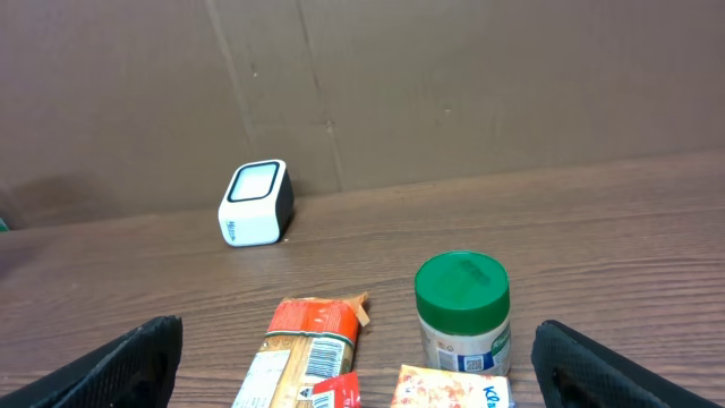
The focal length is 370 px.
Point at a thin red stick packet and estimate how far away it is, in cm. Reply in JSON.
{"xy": [338, 391], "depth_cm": 25.4}
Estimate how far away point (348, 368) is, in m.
0.297
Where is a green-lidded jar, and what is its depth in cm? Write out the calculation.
Pixel: (461, 278)
Opposite edges: (461, 251), (464, 370)
Span in pixels = √((464 − 461)² + (370 − 251)²) = 119 px
Physical span ≈ 8.5 cm
Distance from the camera = focal length × physical span ÷ span in pixels = 370 × 8.5 ÷ 119 = 26.4 cm
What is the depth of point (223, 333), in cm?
38.1
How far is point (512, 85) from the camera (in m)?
0.536
